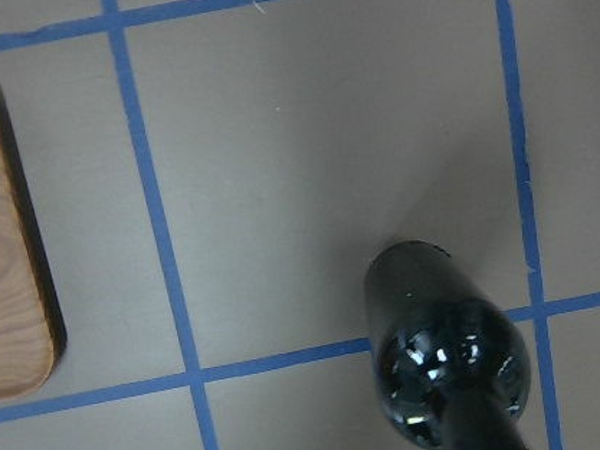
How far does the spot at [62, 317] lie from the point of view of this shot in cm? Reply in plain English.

The depth is 46.1 centimeters.

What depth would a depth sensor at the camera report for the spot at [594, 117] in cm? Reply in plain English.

Looks like 42.5 centimeters.

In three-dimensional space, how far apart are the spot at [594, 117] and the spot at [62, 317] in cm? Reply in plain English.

~37.8 centimeters

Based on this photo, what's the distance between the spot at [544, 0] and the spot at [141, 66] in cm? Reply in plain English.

I get 25.7 centimeters.

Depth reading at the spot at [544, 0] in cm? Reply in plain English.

It's roughly 41.4 centimeters from the lens.

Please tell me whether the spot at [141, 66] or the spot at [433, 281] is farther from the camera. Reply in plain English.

The spot at [141, 66], I'd say.

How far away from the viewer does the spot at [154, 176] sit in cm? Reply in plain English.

Estimated at 44.2 centimeters.

